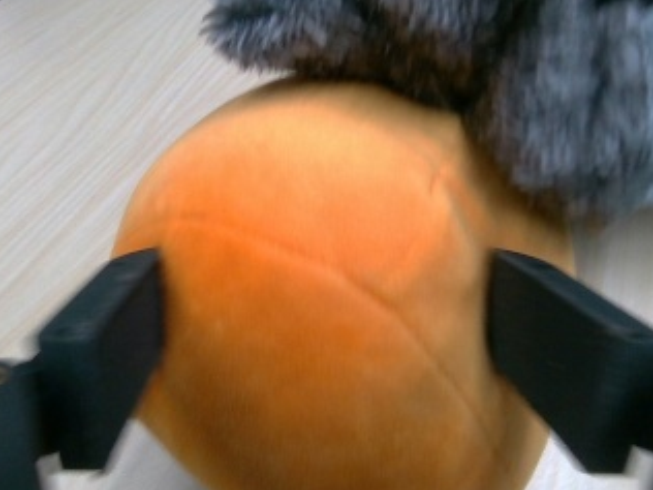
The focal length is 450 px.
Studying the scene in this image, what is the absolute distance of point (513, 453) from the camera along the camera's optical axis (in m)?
0.092

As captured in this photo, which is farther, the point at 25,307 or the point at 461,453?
the point at 25,307

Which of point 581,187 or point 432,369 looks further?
point 581,187

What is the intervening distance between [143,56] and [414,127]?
11.54 inches

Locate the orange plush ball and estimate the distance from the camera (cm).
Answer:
(331,309), 8.0 cm

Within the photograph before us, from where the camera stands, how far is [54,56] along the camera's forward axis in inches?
13.41

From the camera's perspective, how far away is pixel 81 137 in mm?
270

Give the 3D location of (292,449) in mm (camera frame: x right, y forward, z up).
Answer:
(-6, 83, -38)

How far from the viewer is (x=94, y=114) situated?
285 millimetres

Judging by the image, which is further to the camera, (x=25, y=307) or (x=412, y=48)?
(x=25, y=307)

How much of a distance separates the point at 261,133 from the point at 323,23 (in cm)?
3.7

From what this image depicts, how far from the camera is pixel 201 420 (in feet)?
0.283

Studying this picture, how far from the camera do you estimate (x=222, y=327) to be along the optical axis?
0.083 metres

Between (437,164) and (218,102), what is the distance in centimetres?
21.4

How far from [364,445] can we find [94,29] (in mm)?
412

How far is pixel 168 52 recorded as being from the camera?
32.7 centimetres

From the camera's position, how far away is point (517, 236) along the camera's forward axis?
0.103 meters

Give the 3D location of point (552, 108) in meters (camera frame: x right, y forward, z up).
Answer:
(0.052, 0.108, 0.031)
